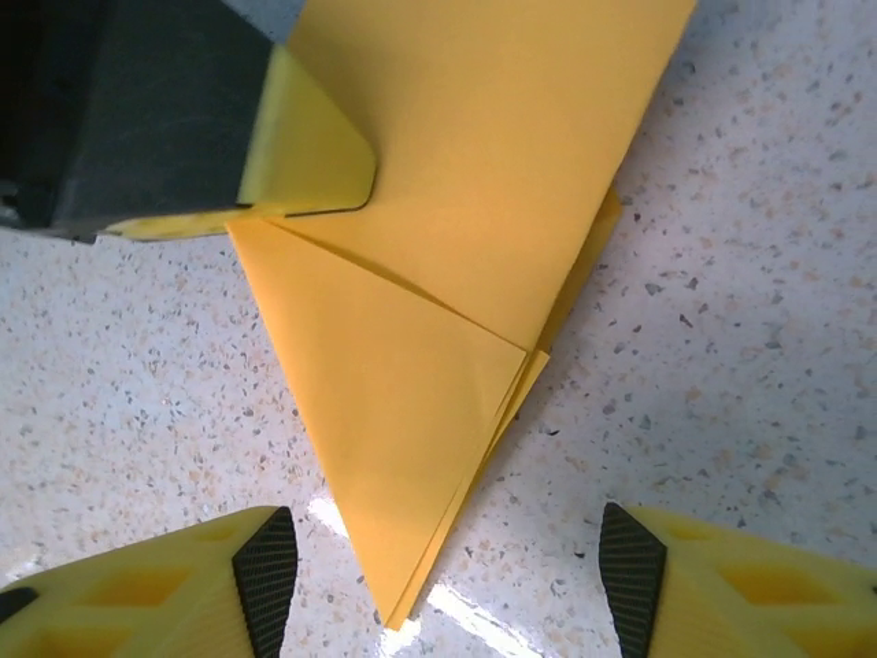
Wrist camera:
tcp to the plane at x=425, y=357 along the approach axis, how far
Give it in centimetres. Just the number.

5.6

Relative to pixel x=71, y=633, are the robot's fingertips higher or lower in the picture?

higher

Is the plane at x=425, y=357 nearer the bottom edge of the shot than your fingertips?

no

